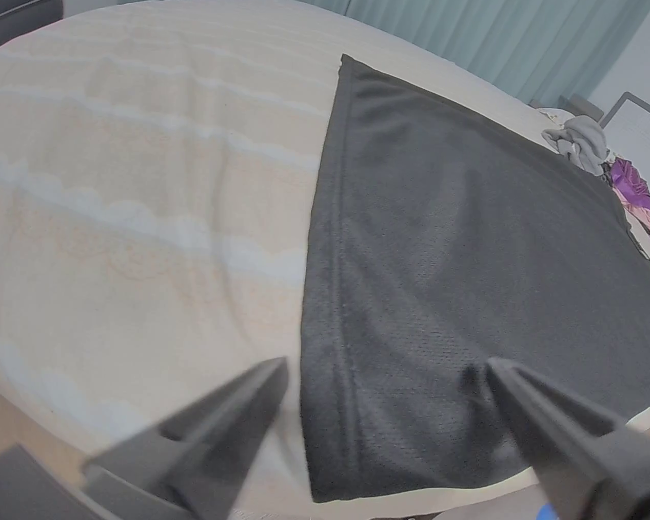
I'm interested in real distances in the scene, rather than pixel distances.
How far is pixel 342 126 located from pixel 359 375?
0.18 metres

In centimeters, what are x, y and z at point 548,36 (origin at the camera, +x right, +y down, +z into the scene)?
(125.4, -133.8, 87.8)

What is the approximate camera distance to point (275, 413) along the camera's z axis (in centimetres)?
8.4

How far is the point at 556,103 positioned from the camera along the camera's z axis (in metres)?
1.20

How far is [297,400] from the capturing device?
0.291 ft

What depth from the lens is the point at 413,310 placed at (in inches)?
4.36

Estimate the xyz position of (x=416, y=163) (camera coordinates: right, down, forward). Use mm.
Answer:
(68, -73, 185)

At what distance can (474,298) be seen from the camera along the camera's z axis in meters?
0.12

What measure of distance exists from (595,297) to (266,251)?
24.0cm

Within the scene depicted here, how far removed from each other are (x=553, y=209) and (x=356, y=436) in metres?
0.28

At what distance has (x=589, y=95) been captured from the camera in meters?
1.03

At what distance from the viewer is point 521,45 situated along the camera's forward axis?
98.3 cm

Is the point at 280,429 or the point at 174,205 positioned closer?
the point at 280,429

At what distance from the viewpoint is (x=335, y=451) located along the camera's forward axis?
0.253ft

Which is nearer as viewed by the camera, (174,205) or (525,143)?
(174,205)

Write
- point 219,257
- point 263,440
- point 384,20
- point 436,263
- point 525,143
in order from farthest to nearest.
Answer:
point 384,20
point 525,143
point 436,263
point 219,257
point 263,440

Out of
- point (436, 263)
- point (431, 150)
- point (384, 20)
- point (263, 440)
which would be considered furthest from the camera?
point (384, 20)

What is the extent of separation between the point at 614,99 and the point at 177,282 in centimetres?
220.1

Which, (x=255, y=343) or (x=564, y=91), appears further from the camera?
(x=564, y=91)

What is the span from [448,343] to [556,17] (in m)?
2.00

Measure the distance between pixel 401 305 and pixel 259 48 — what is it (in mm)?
351

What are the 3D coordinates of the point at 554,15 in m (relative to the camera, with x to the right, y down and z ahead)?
(1.238, -1.425, 0.763)

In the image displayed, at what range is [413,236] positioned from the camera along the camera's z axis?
13.8cm
